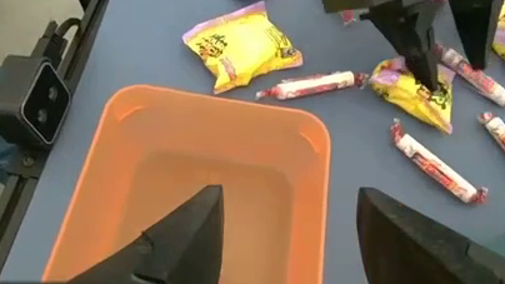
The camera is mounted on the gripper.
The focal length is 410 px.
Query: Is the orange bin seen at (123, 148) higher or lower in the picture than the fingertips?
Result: Higher
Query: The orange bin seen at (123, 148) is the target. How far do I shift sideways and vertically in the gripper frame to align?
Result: Left 9.4 cm / down 4.2 cm
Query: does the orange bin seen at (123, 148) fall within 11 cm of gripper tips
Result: Nope
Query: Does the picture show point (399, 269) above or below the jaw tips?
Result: Below
